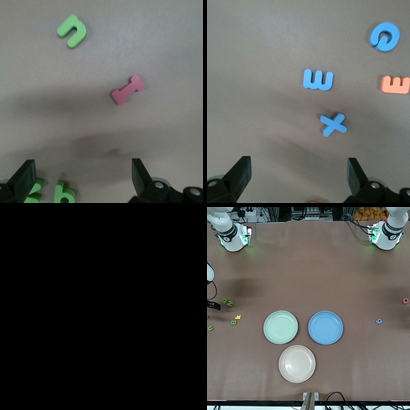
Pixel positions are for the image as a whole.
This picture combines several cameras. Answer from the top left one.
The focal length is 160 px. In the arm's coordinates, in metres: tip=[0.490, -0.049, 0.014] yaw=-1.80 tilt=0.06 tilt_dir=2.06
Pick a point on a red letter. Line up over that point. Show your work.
Red letter: at (128, 89)
Going straight down, the gripper lands at: (85, 152)
Offset right in the image ≈ 0.044 m
Offset up in the image ≈ 0.071 m
Image right, in the arm's axes = (cos(yaw), sin(yaw)) = (cos(-1.80), sin(-1.80)) = (-0.227, -0.974)
Image up, in the arm's axes = (-sin(yaw), cos(yaw)) = (0.974, -0.227)
Move = offset right × image right + offset up × image up = 0.044 × (-0.227, -0.974) + 0.071 × (0.974, -0.227) = (0.059, -0.059) m
Target = tip + move = (0.490, -0.049) + (0.059, -0.059) = (0.549, -0.108) m
Distance to move = √(0.059² + (-0.059)²) = 0.083 m
Already lined up (within 0.02 m)? 0.083 ≥ 0.02, so no
